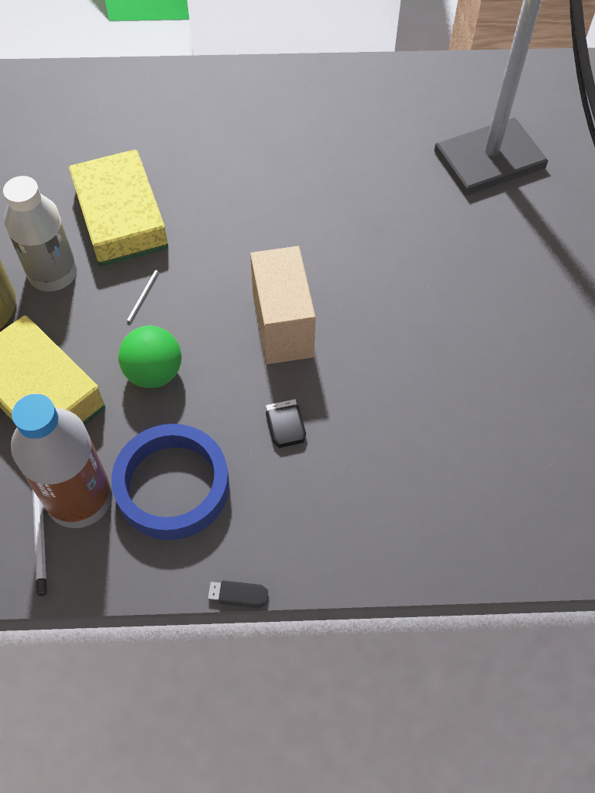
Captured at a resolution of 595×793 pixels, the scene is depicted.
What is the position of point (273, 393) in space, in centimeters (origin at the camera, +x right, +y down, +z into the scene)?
(-2.2, -0.3, 82.4)

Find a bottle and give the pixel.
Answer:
(38,235)

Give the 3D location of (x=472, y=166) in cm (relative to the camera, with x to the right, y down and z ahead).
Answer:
(18.6, -24.4, 94.2)

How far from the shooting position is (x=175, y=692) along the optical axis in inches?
58.06

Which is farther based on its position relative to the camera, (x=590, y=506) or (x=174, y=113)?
(x=174, y=113)

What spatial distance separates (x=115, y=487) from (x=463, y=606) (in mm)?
306

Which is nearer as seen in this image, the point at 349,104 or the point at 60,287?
the point at 60,287

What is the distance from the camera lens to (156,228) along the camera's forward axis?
874 millimetres

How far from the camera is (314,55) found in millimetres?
1045

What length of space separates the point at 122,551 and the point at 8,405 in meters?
0.162

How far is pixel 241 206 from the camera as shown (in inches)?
36.73

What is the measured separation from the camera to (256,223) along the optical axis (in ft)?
3.025

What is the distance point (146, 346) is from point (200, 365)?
0.071 m

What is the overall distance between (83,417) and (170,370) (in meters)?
0.089

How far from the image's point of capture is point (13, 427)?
31.69 inches

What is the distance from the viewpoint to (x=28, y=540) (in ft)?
2.472

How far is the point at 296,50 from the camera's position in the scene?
7.038 feet
